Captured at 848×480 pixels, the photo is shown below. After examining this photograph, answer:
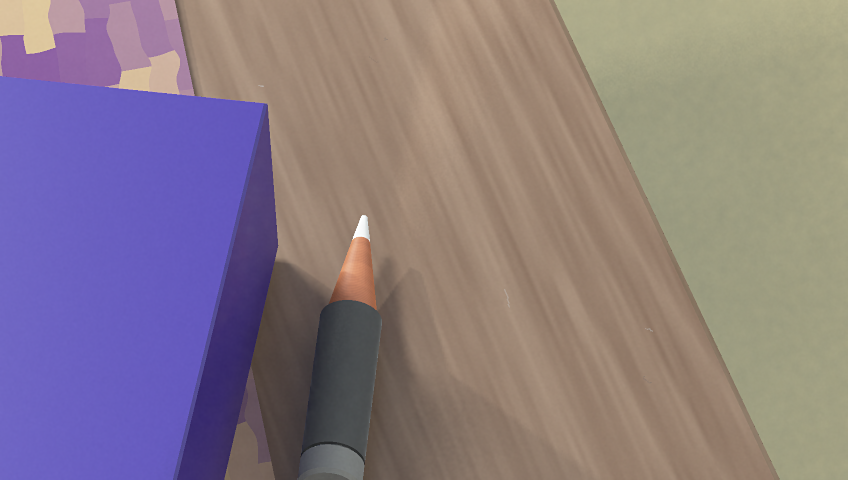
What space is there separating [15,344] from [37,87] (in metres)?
0.085

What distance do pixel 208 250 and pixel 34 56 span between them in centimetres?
14.8

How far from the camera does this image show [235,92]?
40.12 inches

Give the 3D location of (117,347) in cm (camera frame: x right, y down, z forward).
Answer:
(-7.5, 2.6, 88.3)

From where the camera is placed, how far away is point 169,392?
87.3cm

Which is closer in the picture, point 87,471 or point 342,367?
point 87,471

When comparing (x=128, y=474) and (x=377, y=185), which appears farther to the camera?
(x=377, y=185)

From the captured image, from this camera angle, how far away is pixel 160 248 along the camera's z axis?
903mm

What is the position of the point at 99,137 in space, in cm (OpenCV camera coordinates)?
(-8.4, -2.6, 92.7)

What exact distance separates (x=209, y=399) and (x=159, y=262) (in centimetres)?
3.7

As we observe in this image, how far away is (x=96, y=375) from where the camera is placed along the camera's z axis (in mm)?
877

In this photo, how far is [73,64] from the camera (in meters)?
1.024

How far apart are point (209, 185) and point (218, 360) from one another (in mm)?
47

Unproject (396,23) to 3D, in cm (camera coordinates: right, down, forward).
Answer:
(-0.8, -6.2, 103.5)

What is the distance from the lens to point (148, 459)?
86.1 cm

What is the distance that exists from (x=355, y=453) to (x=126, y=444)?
78 mm

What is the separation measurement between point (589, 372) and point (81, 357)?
147 millimetres

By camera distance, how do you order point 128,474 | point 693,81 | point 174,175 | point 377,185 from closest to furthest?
point 128,474
point 174,175
point 377,185
point 693,81

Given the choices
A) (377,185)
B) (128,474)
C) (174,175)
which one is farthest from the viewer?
(377,185)

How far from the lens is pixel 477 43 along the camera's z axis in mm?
1030

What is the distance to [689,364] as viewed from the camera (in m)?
0.954

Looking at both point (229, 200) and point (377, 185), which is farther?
point (377, 185)

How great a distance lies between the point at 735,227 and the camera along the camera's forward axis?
7.249 ft
